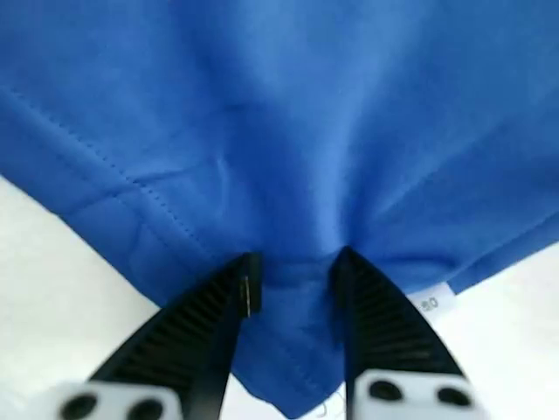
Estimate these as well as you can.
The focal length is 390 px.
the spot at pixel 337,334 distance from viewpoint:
13.7 cm
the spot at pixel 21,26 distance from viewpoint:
10.1 cm
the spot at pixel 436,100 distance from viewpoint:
11.2 cm
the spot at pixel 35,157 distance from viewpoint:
11.5 cm
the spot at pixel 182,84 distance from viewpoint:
11.0 cm
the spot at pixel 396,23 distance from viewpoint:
10.2 cm
